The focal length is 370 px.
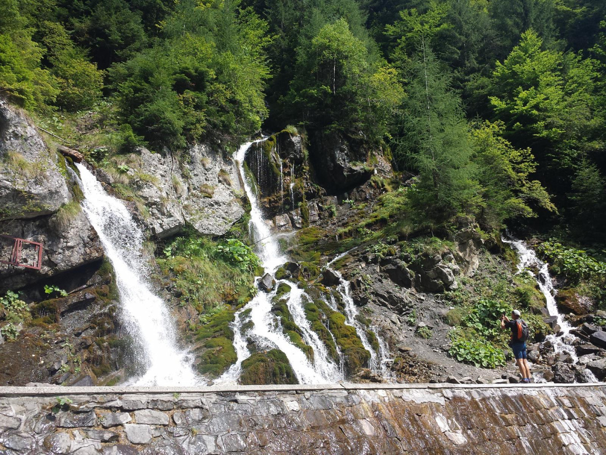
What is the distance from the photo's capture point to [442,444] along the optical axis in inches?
157

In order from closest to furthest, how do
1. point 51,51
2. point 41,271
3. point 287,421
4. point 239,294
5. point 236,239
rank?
1. point 287,421
2. point 41,271
3. point 239,294
4. point 236,239
5. point 51,51

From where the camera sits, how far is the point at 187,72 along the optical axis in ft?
51.0

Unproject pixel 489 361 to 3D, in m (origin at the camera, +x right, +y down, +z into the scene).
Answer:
(4.98, 3.58, 10.01)

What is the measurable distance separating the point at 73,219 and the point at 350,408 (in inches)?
349

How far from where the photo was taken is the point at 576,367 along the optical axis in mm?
9148

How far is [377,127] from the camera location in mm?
20844

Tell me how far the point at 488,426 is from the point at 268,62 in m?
24.6

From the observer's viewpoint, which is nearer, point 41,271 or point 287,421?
point 287,421

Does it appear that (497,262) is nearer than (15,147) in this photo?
No

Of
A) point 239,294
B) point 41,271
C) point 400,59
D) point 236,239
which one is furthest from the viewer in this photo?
point 400,59

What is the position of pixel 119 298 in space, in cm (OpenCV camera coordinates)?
(-468, 180, 955)

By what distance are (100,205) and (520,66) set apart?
23012mm

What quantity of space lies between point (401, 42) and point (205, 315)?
24569 millimetres

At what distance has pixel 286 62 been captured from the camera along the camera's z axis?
24.5 metres

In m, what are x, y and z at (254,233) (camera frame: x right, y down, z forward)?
(-2.03, 0.26, 15.54)

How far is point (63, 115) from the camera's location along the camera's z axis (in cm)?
1510

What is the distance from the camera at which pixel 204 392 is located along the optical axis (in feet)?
10.9

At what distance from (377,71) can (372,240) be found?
13369 millimetres

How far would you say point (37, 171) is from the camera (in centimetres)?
916

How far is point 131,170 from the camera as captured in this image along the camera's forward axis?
40.6ft

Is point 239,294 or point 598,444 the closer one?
point 598,444

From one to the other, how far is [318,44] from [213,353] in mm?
17854
